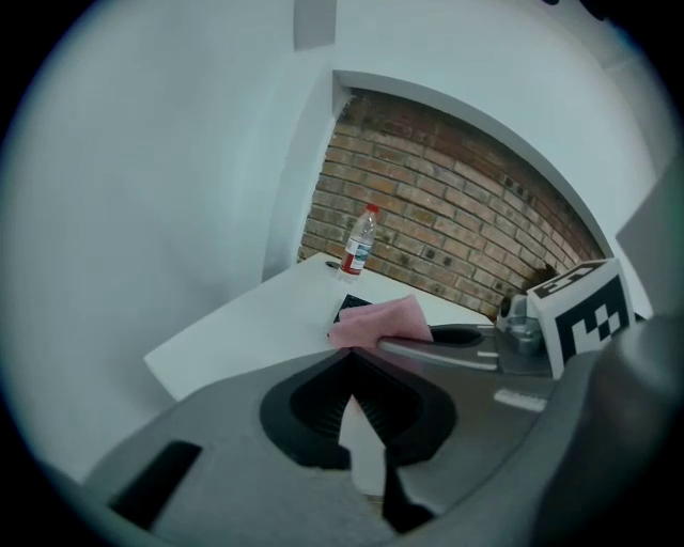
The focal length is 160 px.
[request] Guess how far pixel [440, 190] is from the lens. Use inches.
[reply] 20 in.
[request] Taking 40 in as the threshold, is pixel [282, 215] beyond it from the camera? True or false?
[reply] False.
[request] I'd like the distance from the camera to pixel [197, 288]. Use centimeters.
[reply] 33 cm.
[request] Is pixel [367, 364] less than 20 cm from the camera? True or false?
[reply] True.
